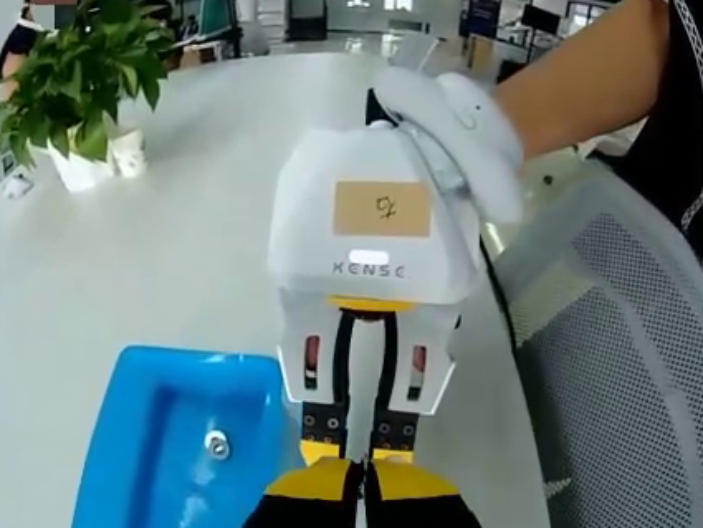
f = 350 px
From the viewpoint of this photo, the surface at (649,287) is 20.1 centimeters away.
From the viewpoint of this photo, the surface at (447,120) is 8.8 centimeters away.
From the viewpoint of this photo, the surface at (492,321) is 29.8 centimeters away.
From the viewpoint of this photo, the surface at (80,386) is 22.8 centimeters away.
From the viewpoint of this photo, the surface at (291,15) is 443.5 centimeters away.
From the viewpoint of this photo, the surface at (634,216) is 21.7 centimeters away.
